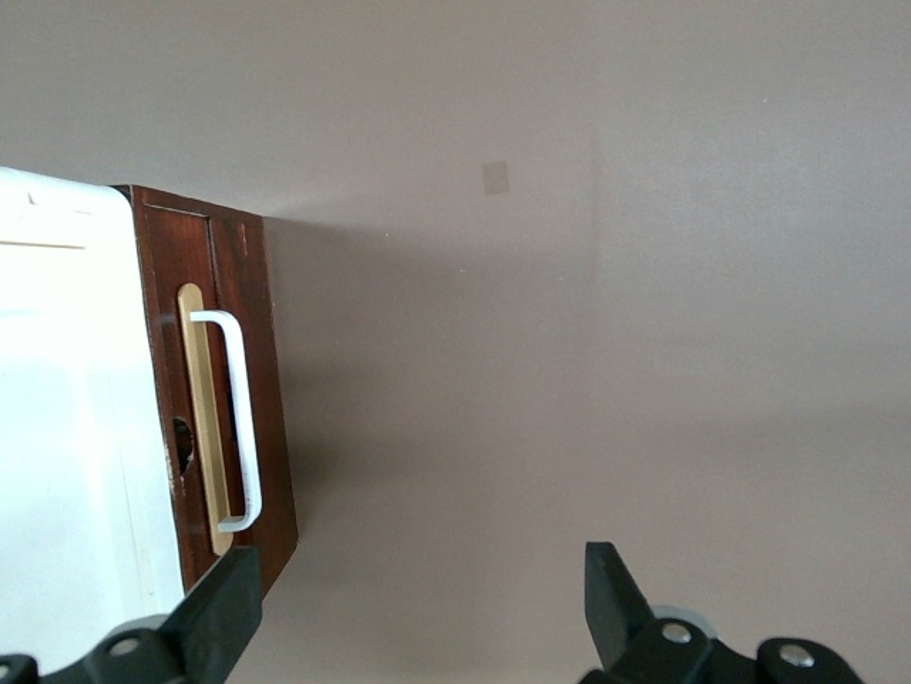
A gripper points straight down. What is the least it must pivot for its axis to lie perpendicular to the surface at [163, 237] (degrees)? approx. 88 deg
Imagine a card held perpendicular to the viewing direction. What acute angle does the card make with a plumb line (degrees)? approx. 82 deg
